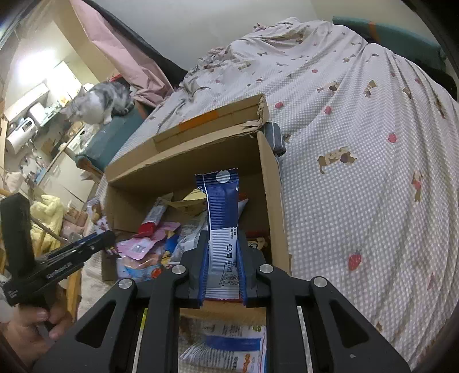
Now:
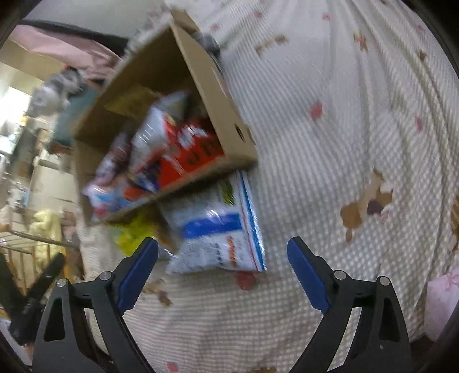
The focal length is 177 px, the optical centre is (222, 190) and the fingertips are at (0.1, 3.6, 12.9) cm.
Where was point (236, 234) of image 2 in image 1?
[253, 353]
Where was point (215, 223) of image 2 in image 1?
[239, 343]
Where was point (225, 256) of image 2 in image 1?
[239, 365]
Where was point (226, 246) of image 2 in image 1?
[243, 360]
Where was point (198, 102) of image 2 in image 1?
[253, 210]
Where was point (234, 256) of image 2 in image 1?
[247, 367]
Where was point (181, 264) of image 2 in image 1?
[199, 360]
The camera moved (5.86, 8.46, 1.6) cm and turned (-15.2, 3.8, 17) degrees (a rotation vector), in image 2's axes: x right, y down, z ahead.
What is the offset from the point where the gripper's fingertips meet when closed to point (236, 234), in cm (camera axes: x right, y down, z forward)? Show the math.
In image 1: (253, 353)
Lens distortion: too large to triangulate
Depth by eye ≈ 16.3 cm
Right of the camera = (x - centre x) · depth / focal length = (236 - 222) · 16.3 / 177 = 1.3 cm
Down from the camera = (y - centre y) · depth / focal length = (234 - 190) · 16.3 / 177 = 4.1 cm
Offset = (right, down, depth) - fingertips = (1.3, 4.1, 16.3) - (0.1, 3.6, 12.9) = (1.2, 0.5, 3.4) cm
Is that point where the fingertips would close? no
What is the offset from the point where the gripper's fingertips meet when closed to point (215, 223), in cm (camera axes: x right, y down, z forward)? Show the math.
In image 1: (239, 343)
Lens distortion: too large to triangulate
Depth by eye ≈ 16.5 cm
Right of the camera = (x - centre x) · depth / focal length = (215 - 222) · 16.5 / 177 = -0.7 cm
Down from the camera = (y - centre y) · depth / focal length = (223 - 190) · 16.5 / 177 = 3.1 cm
Offset = (right, down, depth) - fingertips = (-0.7, 3.1, 16.5) - (0.1, 3.6, 12.9) = (-0.8, -0.5, 3.6) cm
Is that point where the fingertips would close? no
